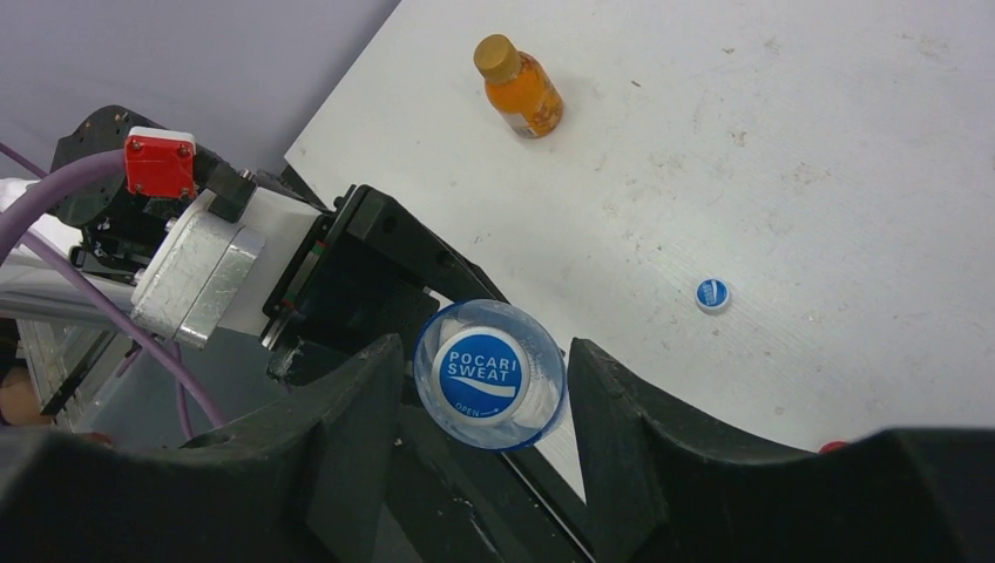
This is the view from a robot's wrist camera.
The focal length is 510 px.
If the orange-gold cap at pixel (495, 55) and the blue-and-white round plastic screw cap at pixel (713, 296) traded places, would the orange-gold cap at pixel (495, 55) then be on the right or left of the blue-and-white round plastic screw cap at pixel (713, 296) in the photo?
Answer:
Right
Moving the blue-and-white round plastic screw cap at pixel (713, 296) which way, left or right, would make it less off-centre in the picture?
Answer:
Left
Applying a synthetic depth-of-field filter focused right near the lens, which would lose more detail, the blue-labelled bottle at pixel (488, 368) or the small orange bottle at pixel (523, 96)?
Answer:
The small orange bottle
